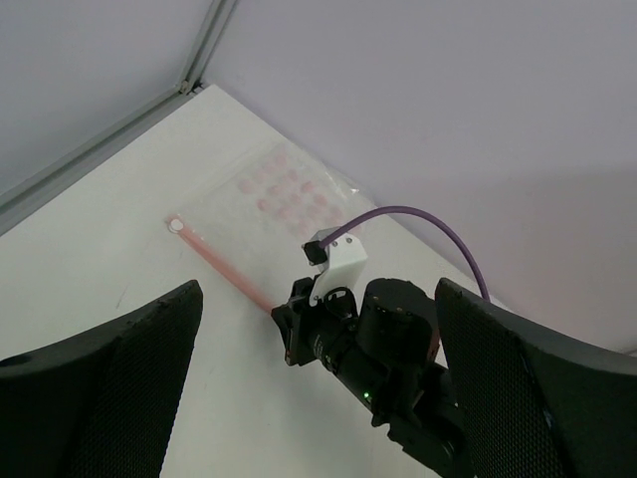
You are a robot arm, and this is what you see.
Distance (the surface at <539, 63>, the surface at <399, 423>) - 0.606 m
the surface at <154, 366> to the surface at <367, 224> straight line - 0.693 m
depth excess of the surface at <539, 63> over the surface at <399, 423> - 0.297 m
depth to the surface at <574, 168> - 0.712 m
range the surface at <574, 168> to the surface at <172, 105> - 0.751 m
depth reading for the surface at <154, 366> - 0.107 m
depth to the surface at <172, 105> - 0.701 m
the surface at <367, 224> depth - 0.782 m
